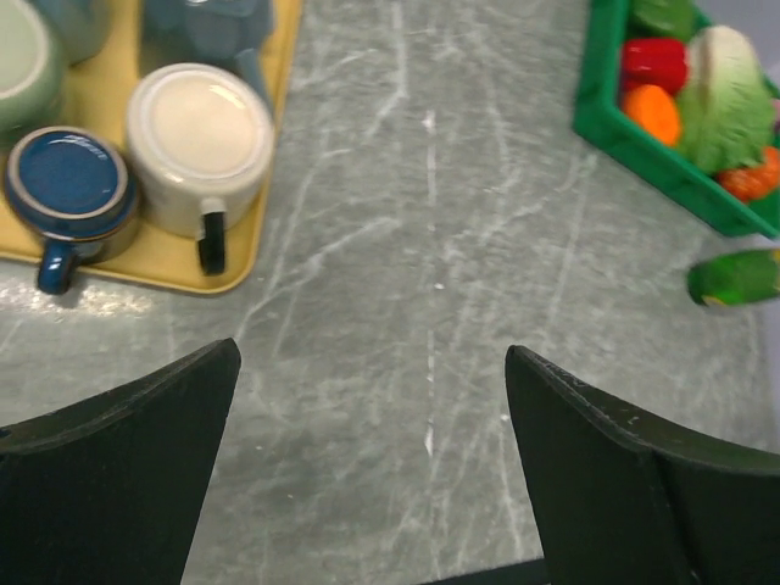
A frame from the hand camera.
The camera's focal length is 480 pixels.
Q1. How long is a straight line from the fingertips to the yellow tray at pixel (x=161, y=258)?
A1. 9.6 inches

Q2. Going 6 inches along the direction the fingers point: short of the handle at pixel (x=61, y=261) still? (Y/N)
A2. N

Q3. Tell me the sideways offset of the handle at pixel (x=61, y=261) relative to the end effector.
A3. 7.0 inches left

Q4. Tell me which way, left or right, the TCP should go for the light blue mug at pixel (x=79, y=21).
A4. left

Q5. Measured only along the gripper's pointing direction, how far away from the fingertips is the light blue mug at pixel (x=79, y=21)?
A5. 9.2 inches

